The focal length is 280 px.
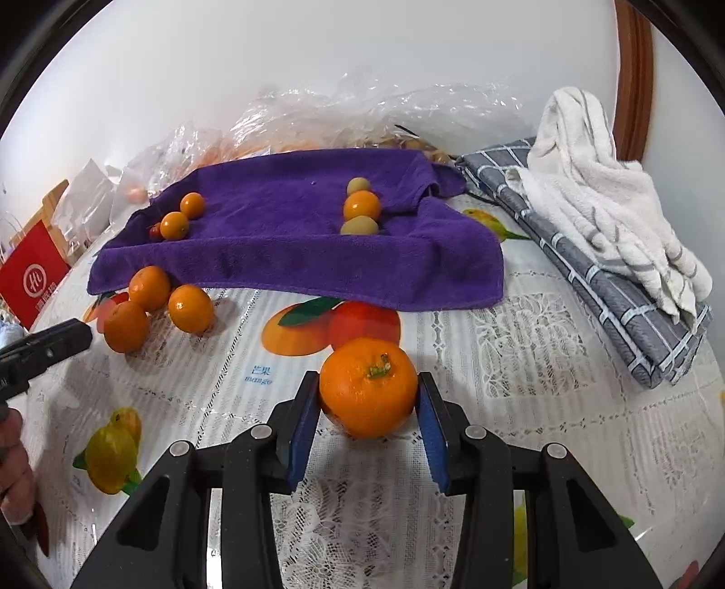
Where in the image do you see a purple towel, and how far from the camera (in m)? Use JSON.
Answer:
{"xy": [290, 245], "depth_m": 0.166}

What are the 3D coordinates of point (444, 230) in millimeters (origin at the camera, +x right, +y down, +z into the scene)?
(45, -47, 159)

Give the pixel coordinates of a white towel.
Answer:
(602,199)

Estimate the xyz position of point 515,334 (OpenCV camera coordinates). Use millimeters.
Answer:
(90, 16, 153)

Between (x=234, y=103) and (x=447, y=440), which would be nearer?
(x=447, y=440)

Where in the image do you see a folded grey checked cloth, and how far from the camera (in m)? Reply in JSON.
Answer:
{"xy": [602, 290], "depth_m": 0.143}

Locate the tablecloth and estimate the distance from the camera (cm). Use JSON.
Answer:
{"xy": [521, 363], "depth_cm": 14.0}

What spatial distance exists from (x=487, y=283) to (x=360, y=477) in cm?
13.6

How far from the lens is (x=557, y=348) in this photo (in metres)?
0.143

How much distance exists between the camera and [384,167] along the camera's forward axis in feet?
0.972

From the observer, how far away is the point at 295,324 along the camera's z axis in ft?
0.546

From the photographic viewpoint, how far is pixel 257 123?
33.9 cm

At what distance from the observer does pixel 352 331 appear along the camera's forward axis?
16.2 centimetres

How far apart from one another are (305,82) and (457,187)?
293 millimetres

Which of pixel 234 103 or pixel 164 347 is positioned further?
pixel 234 103

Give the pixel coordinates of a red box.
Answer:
(34,277)

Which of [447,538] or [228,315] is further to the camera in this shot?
[228,315]

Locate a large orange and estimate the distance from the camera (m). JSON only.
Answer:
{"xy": [368, 393], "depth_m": 0.096}

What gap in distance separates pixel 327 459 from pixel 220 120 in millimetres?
558

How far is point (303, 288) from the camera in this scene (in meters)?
0.181

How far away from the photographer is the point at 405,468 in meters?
0.108

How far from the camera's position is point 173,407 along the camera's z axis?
0.126 meters

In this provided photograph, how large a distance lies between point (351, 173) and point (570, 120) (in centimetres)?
25.7
